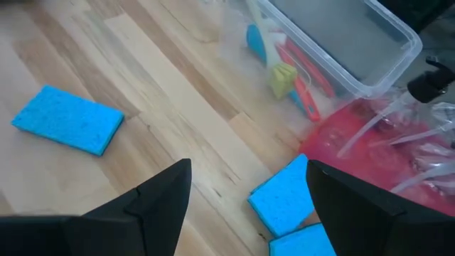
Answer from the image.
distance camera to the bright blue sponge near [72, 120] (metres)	0.287
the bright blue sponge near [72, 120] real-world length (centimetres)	11.0
